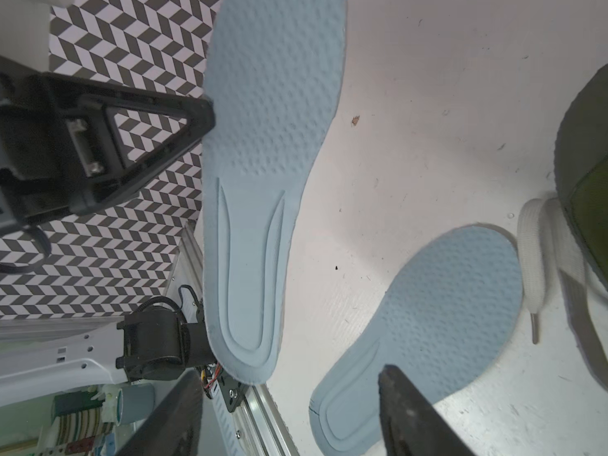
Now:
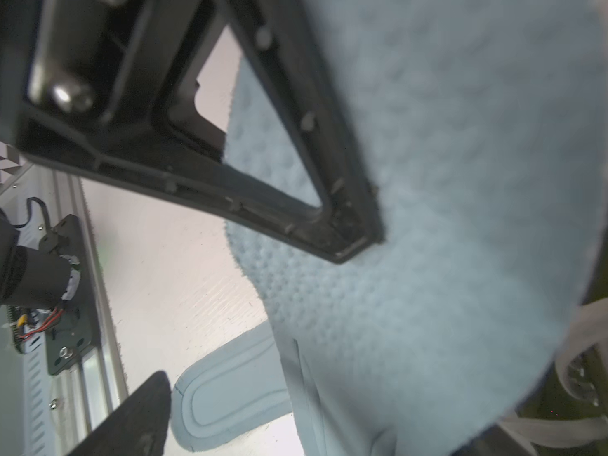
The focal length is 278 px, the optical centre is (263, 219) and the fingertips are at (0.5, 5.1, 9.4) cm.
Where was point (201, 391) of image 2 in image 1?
[332, 408]
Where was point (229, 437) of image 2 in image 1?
[365, 448]
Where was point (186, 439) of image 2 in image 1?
[331, 453]
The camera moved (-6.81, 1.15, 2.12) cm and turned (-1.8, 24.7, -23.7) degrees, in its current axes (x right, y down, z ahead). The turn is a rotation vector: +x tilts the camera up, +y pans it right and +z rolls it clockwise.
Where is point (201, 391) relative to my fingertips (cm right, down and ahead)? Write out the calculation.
Same point in image 1: (332, 408)
Lens distortion: small, but non-square pixels can throw off triangulation
Estimated depth ≈ 24.6 cm
Right of the camera ≈ -5.6 cm
Down from the camera ≈ 14.2 cm
From the fingertips = (right, down, depth) - fingertips = (-5.6, 14.2, 24.6) - (0.5, 5.1, 9.4) = (-6.1, 9.1, 15.2) cm
Between the fingers? no
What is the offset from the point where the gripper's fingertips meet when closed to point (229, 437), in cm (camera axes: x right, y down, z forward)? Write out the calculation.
Same point in image 1: (365, 448)
Lens distortion: small, but non-square pixels can throw off triangulation
Estimated depth ≈ 22.5 cm
Right of the camera ≈ -2.8 cm
Down from the camera ≈ 16.5 cm
From the fingertips = (right, down, depth) - fingertips = (-2.8, 16.5, 22.5) - (0.5, 5.1, 9.4) = (-3.3, 11.4, 13.1) cm
Between the fingers? no
